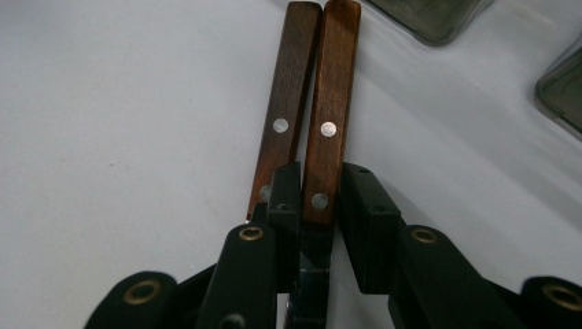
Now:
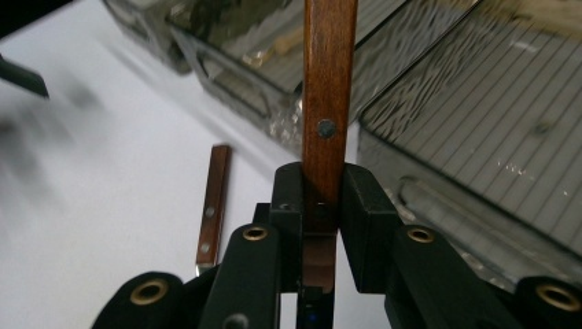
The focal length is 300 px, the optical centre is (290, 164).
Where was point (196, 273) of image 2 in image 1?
hidden
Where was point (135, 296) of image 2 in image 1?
on the gripper
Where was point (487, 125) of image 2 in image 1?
out of view
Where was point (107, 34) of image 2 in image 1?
out of view
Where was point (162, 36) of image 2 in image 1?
out of view
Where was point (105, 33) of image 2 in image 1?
out of view
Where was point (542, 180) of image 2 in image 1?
out of view
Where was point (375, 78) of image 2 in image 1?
out of view
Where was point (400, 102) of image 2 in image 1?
out of view
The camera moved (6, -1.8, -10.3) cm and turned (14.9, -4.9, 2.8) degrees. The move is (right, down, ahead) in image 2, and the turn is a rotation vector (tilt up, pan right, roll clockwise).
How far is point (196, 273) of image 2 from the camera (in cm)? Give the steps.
In image 1: hidden, so can't triangulate
Depth by eye: about 20.3 cm
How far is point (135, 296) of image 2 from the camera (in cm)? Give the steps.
In image 1: it moves with the camera, so can't triangulate
Depth by eye: about 5.4 cm
